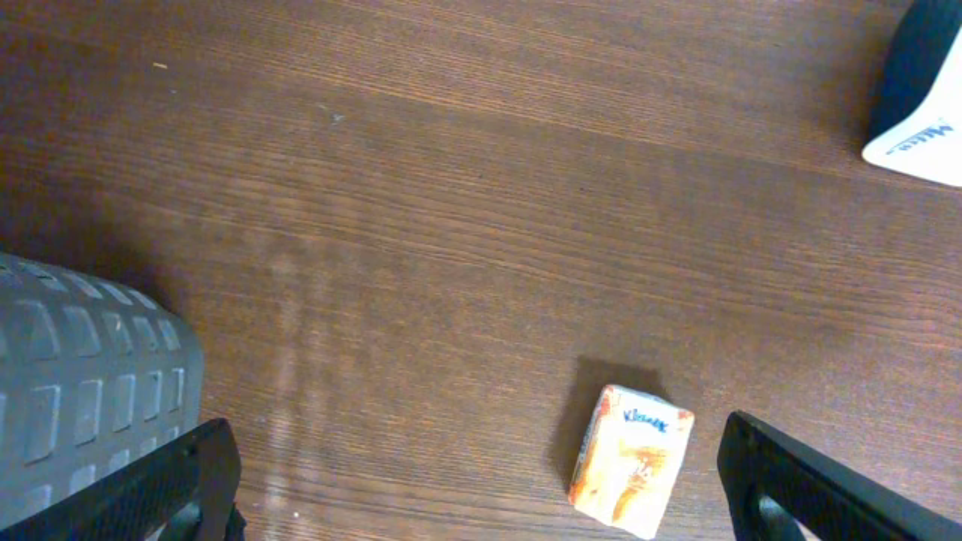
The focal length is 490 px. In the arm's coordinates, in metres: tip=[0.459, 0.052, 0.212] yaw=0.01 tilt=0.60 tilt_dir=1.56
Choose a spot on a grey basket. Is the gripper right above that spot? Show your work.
Grey basket: pixel (101, 358)
Where the gripper would land: (475, 371)
Error right in the picture ≈ -0.160 m
Error up in the picture ≈ 0.010 m
Picture right, in the arm's axes = (cos(yaw), sin(yaw)) = (cos(0.01), sin(0.01)) = (1.000, 0.010)
Picture up, in the arm's axes = (-sin(yaw), cos(yaw)) = (-0.010, 1.000)
Move = error right × picture right + error up × picture up = -0.160 × (1.000, 0.010) + 0.010 × (-0.010, 1.000) = (-0.160, 0.008) m
Goal = tip + move = (0.459, 0.052) + (-0.160, 0.008) = (0.299, 0.060) m
Distance to move = √((-0.160)² + 0.008²) = 0.160 m
Lined up (within 0.02 m)? 0.160 ≥ 0.02, so no
